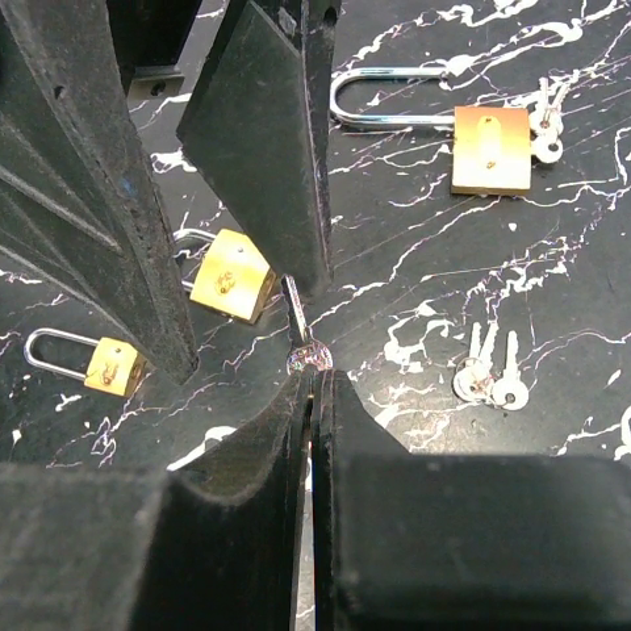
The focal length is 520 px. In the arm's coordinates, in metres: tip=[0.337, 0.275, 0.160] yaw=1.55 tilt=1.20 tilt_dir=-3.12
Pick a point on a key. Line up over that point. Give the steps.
Key: pixel (509, 393)
Going straight down, the gripper lands at: (347, 432)
Error right in the picture ~ 0.088 m
Error up in the picture ~ 0.020 m
Picture right, in the arm's axes = (cos(yaw), sin(yaw)) = (cos(1.55), sin(1.55)) = (0.021, 1.000)
Picture up, in the arm's axes = (-sin(yaw), cos(yaw)) = (-1.000, 0.021)
Move = error right * picture right + error up * picture up = 0.088 * (0.021, 1.000) + 0.020 * (-1.000, 0.021) = (-0.018, 0.088) m
Goal = tip + move = (0.337, 0.275) + (-0.018, 0.088) = (0.319, 0.363) m
Distance to move = sqrt((-0.018)**2 + 0.088**2) = 0.090 m
Lined up before moving (within 0.02 m)? 0.090 >= 0.02, so no
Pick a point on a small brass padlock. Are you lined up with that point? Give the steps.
Small brass padlock: pixel (492, 147)
Going straight down, the gripper lands at: (347, 432)
Error right in the picture ~ 0.089 m
Error up in the picture ~ 0.162 m
Picture right, in the arm's axes = (cos(yaw), sin(yaw)) = (cos(1.55), sin(1.55)) = (0.021, 1.000)
Picture up, in the arm's axes = (-sin(yaw), cos(yaw)) = (-1.000, 0.021)
Move = error right * picture right + error up * picture up = 0.089 * (0.021, 1.000) + 0.162 * (-1.000, 0.021) = (-0.160, 0.092) m
Goal = tip + move = (0.337, 0.275) + (-0.160, 0.092) = (0.177, 0.367) m
Distance to move = sqrt((-0.160)**2 + 0.092**2) = 0.185 m
Lined up (within 0.02 m)? 0.185 >= 0.02, so no
